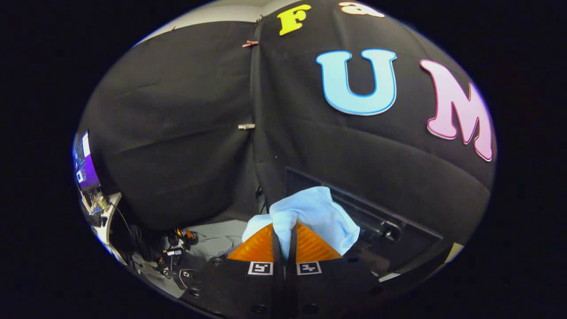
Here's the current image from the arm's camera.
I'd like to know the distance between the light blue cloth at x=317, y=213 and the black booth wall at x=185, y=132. approximately 81.9 centimeters
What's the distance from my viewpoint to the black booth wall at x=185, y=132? approximately 64.2 centimeters
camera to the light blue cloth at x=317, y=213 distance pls approximately 14.6 centimeters
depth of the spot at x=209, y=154 approximately 77.9 centimeters
